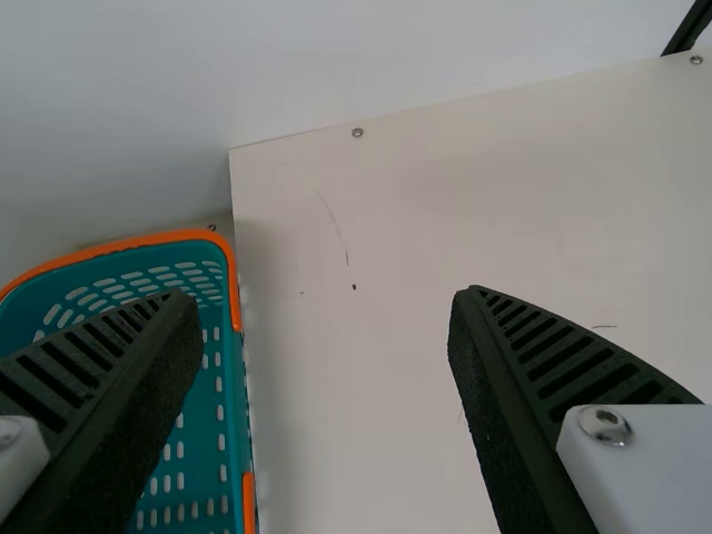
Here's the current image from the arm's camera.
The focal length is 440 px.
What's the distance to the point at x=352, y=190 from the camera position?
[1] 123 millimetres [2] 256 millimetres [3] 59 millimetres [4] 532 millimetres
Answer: [4]
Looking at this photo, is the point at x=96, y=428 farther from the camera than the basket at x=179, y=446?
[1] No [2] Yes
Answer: [1]
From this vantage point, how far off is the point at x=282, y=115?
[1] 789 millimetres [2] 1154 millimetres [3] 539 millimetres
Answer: [3]
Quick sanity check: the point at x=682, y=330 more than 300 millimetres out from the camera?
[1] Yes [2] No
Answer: [1]
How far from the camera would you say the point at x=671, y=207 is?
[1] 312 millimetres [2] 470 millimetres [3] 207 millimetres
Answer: [2]
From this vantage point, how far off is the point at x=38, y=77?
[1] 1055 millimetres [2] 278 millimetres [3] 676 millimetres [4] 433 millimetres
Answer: [4]
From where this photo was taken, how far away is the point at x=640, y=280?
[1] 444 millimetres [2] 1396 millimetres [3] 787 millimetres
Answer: [1]
